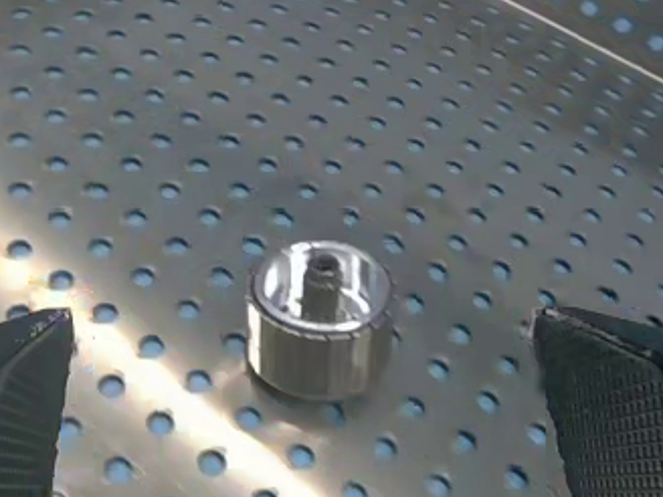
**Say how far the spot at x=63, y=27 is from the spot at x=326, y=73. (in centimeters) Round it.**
roughly 10 cm

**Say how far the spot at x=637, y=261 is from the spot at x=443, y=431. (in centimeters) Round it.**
roughly 12 cm

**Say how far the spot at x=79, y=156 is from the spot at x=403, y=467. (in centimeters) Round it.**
roughly 14 cm

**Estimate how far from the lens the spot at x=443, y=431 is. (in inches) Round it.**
roughly 9 in

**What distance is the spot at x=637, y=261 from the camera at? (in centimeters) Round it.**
roughly 30 cm

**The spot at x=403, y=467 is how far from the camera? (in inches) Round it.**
roughly 8 in

